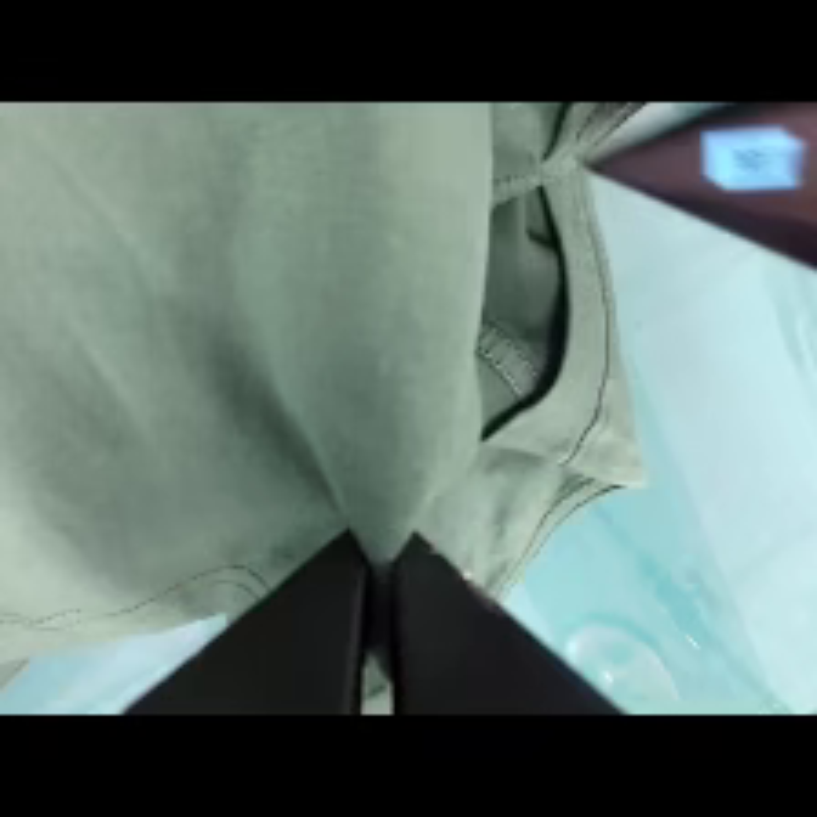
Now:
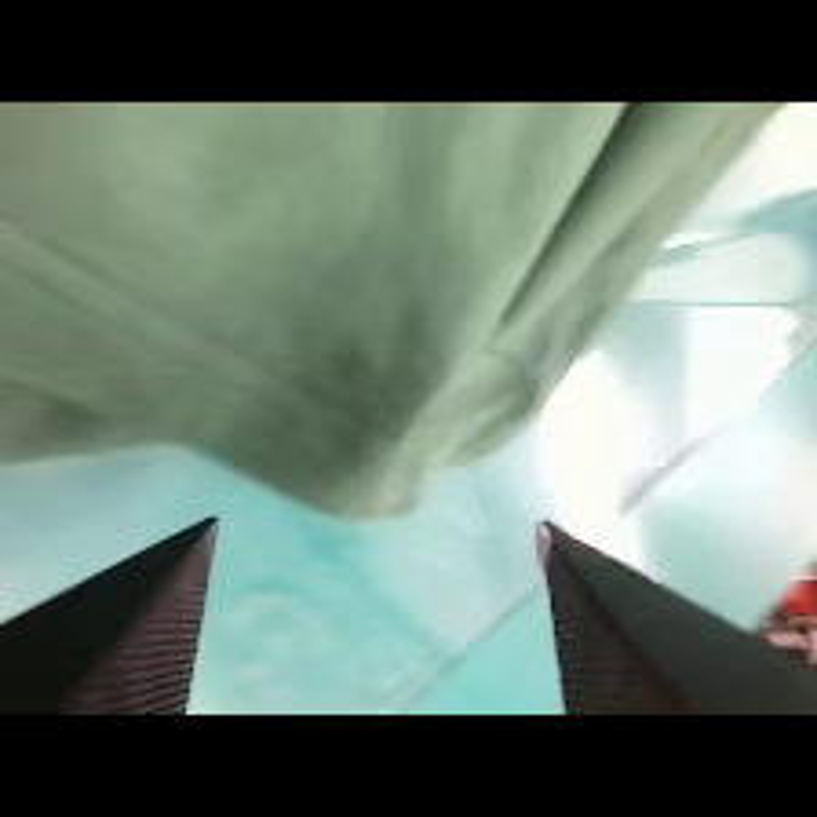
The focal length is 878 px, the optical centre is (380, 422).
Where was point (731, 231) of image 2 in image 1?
out of view
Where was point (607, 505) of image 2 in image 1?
out of view
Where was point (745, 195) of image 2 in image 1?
out of view
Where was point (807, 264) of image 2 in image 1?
out of view
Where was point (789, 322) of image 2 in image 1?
out of view
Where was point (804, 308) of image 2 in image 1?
out of view
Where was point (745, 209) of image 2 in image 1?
out of view
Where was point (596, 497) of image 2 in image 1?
out of view
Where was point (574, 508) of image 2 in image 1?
out of view
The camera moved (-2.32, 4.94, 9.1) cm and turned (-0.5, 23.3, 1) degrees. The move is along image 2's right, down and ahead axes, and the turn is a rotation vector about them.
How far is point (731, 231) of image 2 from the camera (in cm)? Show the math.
Match in image 1: out of view, so can't triangulate
Depth by eye ≈ 39.6 cm
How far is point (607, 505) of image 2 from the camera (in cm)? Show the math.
Match in image 1: out of view, so can't triangulate
Depth by eye ≈ 39.9 cm
